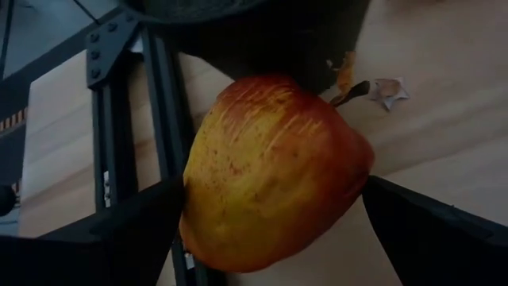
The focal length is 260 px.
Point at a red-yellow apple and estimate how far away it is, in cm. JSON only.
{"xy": [270, 171], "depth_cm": 8.5}
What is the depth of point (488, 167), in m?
0.122
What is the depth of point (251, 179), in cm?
8.7
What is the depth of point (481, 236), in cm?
6.0
